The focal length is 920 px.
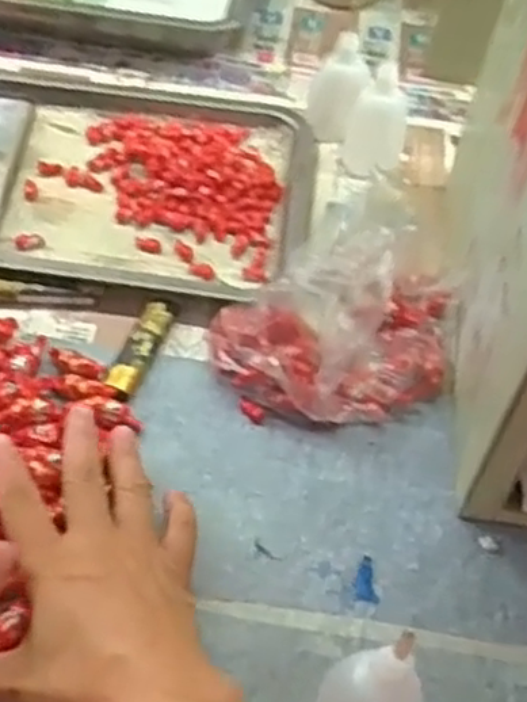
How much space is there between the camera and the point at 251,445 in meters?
0.513

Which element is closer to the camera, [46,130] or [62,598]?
[62,598]

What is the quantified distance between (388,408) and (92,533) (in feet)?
0.614

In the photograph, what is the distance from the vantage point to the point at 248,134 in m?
0.696

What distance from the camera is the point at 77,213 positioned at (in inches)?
24.91

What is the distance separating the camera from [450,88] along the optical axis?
0.766m

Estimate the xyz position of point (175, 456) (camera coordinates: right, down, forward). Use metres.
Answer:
(-0.048, 0.058, 0.501)

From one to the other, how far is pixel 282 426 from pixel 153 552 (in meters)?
0.130

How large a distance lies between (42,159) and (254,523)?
0.321 metres

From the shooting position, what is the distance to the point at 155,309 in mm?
560

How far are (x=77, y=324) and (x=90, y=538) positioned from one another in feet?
0.601

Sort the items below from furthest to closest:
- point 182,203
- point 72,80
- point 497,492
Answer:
point 72,80
point 182,203
point 497,492

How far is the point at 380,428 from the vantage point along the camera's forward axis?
53.1 centimetres

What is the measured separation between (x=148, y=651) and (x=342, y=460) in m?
0.183

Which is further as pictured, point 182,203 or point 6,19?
point 6,19

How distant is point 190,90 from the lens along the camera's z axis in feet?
2.424

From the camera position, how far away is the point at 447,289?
56.9 centimetres

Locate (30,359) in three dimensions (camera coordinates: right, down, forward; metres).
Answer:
(-0.134, 0.005, 0.524)

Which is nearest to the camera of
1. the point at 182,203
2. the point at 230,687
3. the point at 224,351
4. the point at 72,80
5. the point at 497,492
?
the point at 230,687

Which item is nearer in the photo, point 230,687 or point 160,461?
point 230,687

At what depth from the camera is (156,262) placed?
1.969ft

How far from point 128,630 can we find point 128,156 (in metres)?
0.388

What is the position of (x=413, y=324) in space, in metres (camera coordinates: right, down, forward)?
(0.091, -0.016, 0.570)
